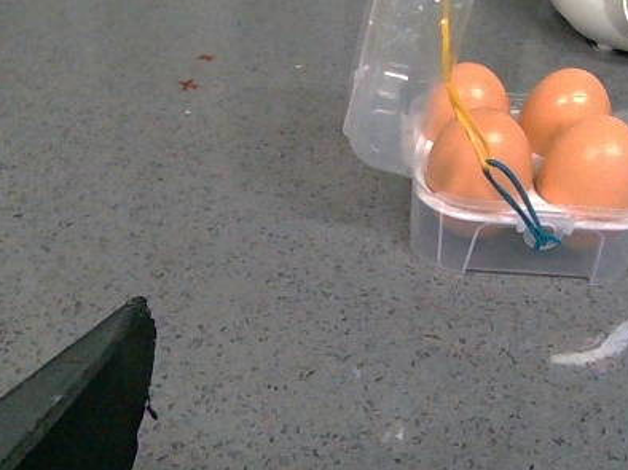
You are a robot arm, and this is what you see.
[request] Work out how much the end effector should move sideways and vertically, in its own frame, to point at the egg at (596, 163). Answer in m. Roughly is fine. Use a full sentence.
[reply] To center the egg at (596, 163) on the tool axis, the gripper moves 0.08 m right and 0.04 m down.
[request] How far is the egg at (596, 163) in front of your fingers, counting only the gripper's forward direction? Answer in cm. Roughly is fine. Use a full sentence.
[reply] The egg at (596, 163) lies ahead of the gripper tips, along the gripper axis, by 14 cm.
